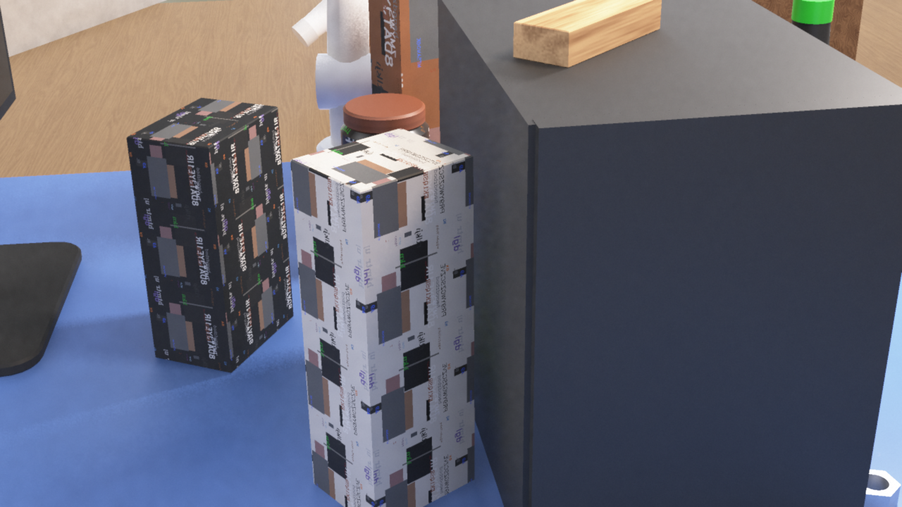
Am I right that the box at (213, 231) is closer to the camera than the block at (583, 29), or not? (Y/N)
N

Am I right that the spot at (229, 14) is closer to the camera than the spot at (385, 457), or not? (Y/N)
N

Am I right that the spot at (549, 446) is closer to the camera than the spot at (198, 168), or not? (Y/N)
Y

